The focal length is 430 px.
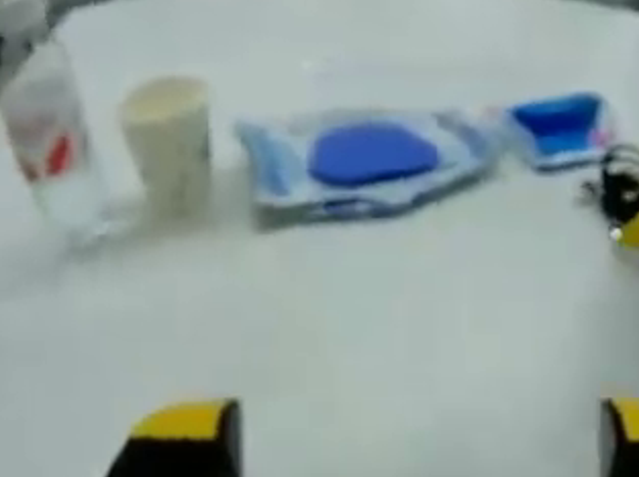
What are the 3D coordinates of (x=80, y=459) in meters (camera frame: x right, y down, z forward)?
(-0.132, 0.112, 0.181)

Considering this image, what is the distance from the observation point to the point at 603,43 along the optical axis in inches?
28.91

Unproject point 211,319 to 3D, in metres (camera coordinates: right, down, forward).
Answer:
(-0.065, 0.047, 0.247)

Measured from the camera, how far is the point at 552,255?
281 mm

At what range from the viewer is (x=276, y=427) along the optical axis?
0.20 m

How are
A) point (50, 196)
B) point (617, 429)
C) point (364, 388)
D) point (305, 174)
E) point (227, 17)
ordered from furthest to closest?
point (227, 17) > point (305, 174) > point (50, 196) > point (364, 388) > point (617, 429)

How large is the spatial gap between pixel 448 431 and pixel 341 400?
5.6 centimetres

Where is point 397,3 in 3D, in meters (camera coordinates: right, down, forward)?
(0.135, -0.470, 0.766)

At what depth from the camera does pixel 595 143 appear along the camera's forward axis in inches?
15.33

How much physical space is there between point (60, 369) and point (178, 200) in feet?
0.48

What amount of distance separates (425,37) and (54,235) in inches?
22.68

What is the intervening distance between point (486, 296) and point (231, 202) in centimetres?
19.3

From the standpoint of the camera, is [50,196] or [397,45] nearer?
[50,196]

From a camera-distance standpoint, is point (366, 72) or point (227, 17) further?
point (227, 17)

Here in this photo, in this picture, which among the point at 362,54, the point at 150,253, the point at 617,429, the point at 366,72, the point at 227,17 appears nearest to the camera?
the point at 617,429

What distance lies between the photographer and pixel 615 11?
45.08 inches

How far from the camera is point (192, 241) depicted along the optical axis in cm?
29.2

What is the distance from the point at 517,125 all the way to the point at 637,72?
1.778ft

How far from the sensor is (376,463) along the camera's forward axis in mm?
186

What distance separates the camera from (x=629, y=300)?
0.25 m

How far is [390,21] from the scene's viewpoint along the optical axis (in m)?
0.66

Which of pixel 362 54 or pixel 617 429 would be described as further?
pixel 362 54

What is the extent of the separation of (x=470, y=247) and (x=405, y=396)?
124 millimetres
